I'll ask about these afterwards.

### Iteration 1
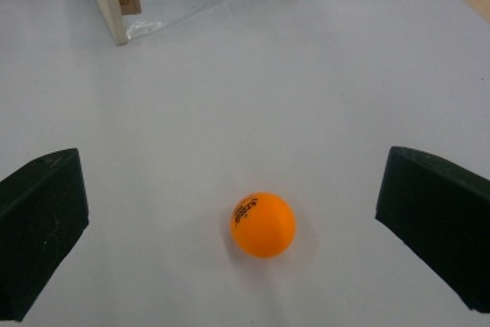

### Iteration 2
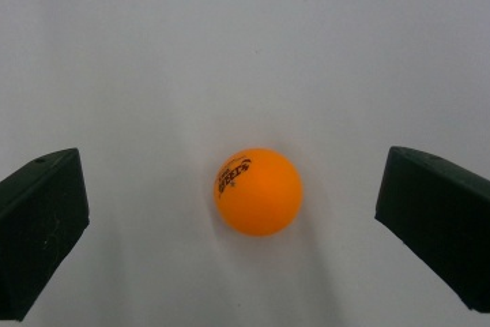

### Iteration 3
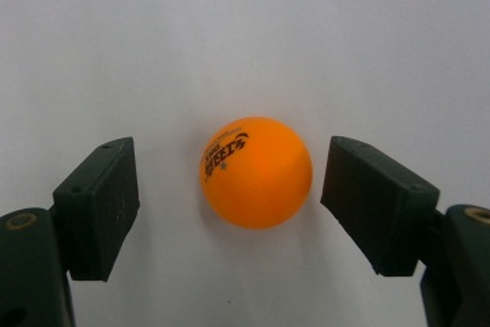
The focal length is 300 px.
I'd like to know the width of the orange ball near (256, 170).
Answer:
About 3.8cm
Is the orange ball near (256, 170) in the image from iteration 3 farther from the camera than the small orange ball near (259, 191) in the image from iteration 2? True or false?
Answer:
False
